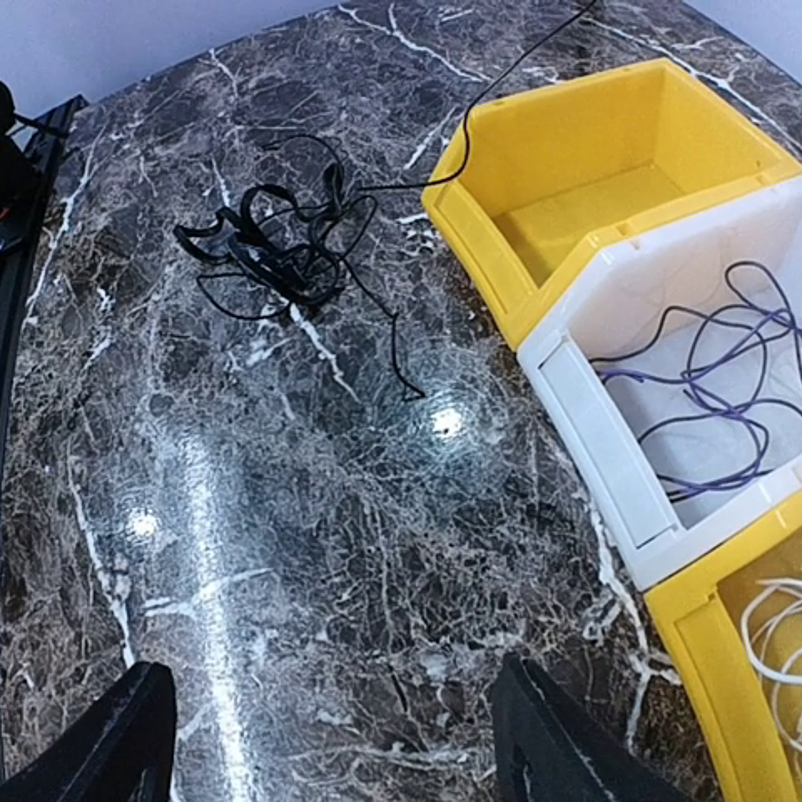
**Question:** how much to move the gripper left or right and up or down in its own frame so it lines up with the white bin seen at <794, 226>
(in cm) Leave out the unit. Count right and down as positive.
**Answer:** 23.1, -7.5

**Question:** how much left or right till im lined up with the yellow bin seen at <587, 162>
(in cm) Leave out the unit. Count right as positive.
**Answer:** 15.7

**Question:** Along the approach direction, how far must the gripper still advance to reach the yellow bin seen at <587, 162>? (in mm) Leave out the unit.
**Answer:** 283

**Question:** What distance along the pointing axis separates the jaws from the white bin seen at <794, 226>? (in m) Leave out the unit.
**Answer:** 0.169

